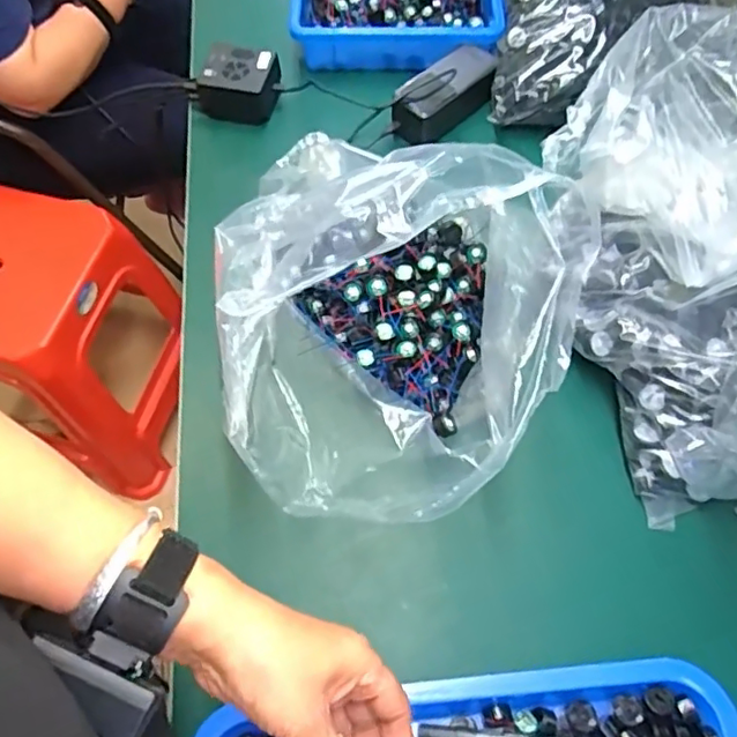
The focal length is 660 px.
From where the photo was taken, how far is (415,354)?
21.79 inches

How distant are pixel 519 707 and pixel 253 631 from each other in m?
0.254

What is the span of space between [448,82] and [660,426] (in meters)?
0.419

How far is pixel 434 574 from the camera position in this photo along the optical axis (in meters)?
0.542

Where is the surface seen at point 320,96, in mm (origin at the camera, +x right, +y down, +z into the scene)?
(-55, -315, 760)

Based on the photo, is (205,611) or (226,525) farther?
(226,525)

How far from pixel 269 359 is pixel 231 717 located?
0.281 m

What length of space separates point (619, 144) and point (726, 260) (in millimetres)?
116

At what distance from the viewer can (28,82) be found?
0.921 meters

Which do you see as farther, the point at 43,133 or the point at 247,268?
the point at 43,133

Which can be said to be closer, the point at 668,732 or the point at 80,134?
the point at 668,732

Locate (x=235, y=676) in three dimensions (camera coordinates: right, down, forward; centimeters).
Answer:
(-6.5, 14.9, 31.8)

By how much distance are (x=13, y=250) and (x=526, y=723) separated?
96.4 cm

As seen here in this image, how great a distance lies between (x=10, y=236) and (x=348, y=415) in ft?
2.433

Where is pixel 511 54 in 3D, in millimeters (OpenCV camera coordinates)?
(159, -349, 732)

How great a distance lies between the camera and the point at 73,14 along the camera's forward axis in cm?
97.0

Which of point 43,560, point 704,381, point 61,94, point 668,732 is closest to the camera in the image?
point 43,560

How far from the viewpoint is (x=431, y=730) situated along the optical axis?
0.471m

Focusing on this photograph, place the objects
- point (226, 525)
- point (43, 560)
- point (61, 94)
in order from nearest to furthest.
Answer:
point (43, 560) < point (226, 525) < point (61, 94)

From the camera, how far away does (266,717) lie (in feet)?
1.043

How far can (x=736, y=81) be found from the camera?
0.552 metres

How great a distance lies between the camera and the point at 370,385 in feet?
1.860

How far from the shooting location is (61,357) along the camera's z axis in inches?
38.89
